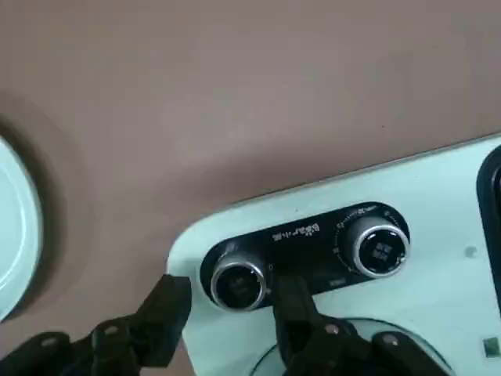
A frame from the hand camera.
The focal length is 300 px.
Operator: Determine the physical width of the knob at (x=376, y=250).
(A) 10.8 centimeters (B) 3.4 centimeters (C) 6.1 centimeters (D) 19.3 centimeters
Robot: (B) 3.4 centimeters
